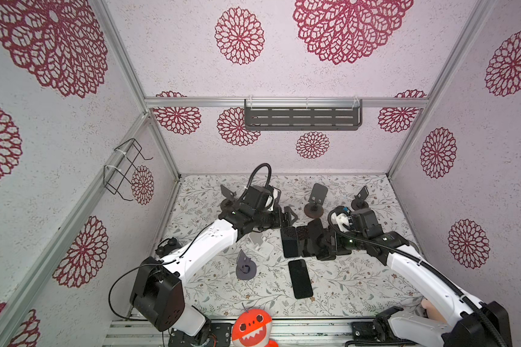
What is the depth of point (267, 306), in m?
0.817
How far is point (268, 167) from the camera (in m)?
0.701
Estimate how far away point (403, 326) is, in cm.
59.9
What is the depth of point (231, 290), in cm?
85.4
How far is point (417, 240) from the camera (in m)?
1.041
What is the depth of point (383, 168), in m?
1.252
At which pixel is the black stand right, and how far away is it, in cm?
(364, 192), 103.5 cm
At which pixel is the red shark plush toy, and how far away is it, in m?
(252, 326), 0.695 m
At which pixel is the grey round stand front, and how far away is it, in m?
(246, 268), 0.849 m
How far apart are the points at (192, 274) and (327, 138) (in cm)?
89.7
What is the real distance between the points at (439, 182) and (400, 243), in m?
0.549
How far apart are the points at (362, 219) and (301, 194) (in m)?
0.530
